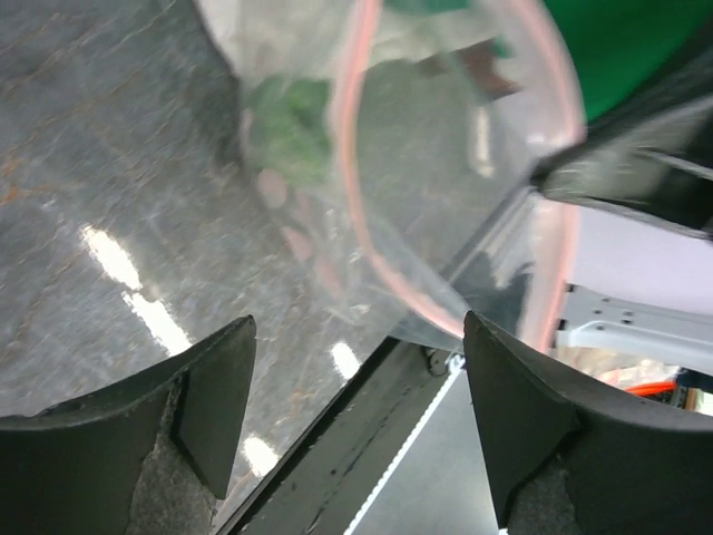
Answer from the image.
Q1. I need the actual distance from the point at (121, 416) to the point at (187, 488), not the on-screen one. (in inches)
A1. Around 1.3in.

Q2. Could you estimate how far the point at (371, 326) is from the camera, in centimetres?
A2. Estimated at 49.2cm.

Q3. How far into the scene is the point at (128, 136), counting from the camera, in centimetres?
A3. That's 30.1cm.

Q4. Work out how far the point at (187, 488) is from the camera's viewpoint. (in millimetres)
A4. I'd say 91mm.

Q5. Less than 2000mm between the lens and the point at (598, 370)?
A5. Yes

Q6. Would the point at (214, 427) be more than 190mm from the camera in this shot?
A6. No

